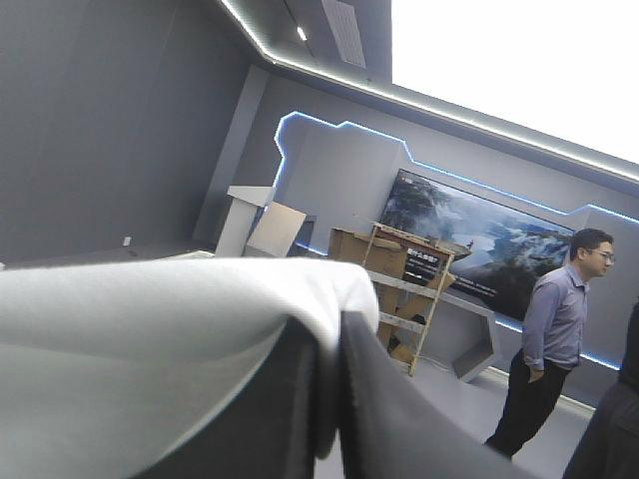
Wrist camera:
**Depth of the point at (x=65, y=211) from the viewer in cm?**
378 centimeters or so.

**does the camera sit more than 700 centimeters from the point at (x=492, y=225)
Yes or no?**
no

**the depth at the point at (x=354, y=161) in cm?**
Roughly 567 centimeters from the viewpoint.

**What distance separates the point at (x=411, y=137) from the point at (x=117, y=105) in cm?**
My estimate is 321 centimeters.

